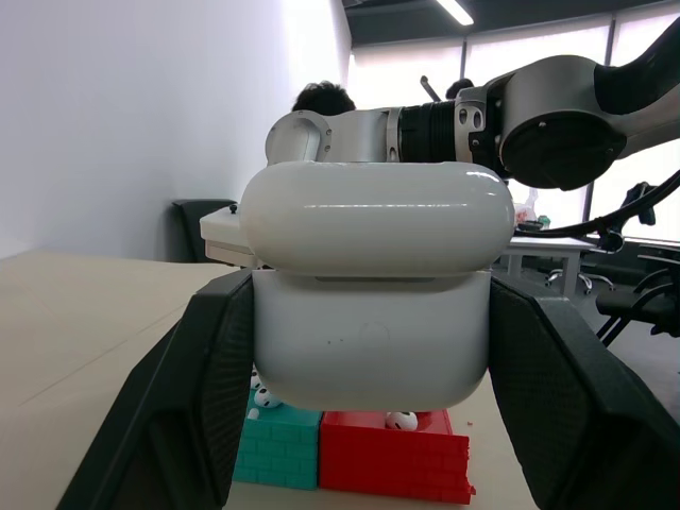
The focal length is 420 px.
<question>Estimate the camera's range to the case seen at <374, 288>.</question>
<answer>3.4 inches.</answer>
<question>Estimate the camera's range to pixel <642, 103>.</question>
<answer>9.2 inches.</answer>
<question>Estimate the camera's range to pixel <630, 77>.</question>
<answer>9.2 inches.</answer>
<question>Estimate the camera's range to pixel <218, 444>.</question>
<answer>2.7 inches.</answer>
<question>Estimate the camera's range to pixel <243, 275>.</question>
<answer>3.6 inches.</answer>
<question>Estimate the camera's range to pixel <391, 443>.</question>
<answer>8.0 inches.</answer>
